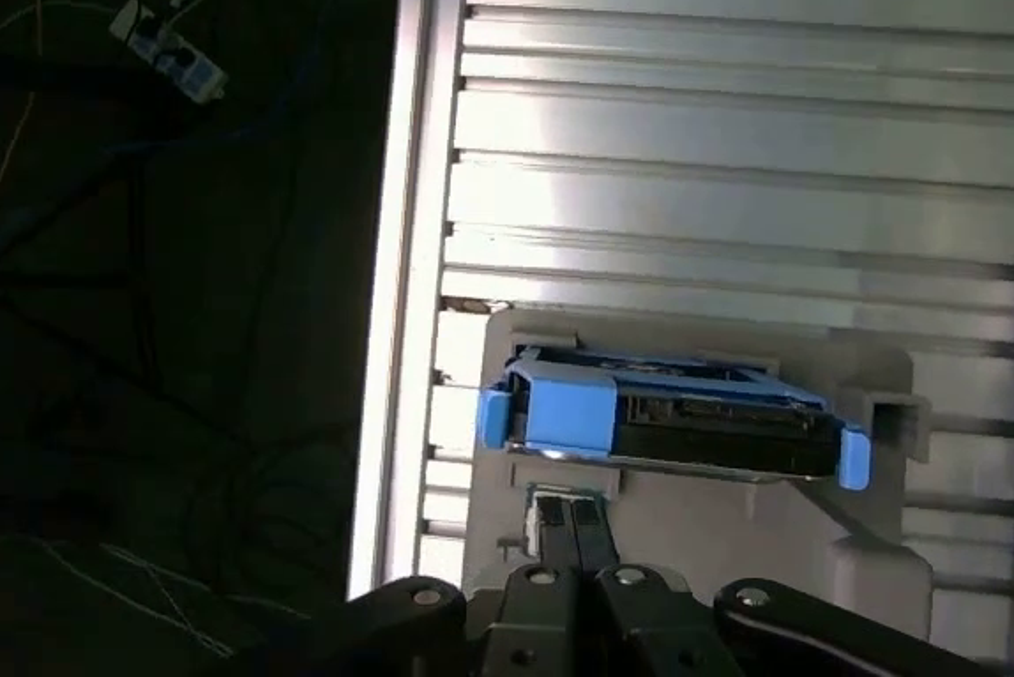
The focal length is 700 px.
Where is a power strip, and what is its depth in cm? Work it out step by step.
Position in the image: (136, 23)
Edge pixels: (118, 12), (221, 96)
Apparent span = sqrt((221 - 118)^2 + (96 - 12)^2) = 133 px
Actual span ≈ 24.5 cm
Distance = focal length * actual span / apparent span = 700 * 24.5 / 133 = 128.9 cm
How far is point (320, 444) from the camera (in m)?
1.220
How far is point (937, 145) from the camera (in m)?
0.360
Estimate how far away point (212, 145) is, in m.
1.250
